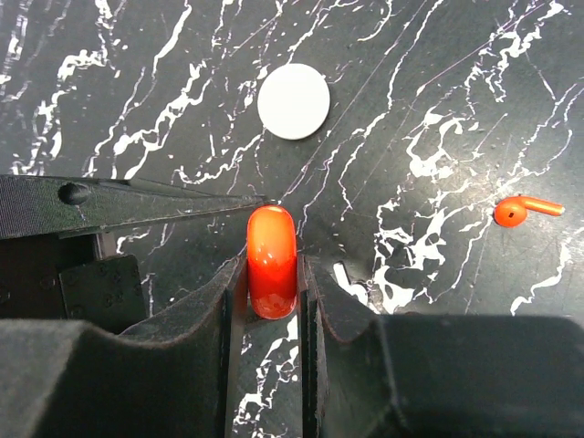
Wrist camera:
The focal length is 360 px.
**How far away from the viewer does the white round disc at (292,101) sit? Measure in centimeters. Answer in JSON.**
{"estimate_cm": 23.8}

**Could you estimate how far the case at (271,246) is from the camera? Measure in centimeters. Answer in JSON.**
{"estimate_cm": 14.1}

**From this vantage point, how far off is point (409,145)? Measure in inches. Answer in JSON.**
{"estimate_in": 8.8}

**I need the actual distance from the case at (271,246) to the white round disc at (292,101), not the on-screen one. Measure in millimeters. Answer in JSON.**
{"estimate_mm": 133}

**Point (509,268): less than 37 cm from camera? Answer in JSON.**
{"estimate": true}

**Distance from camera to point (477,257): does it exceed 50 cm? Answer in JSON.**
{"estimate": false}

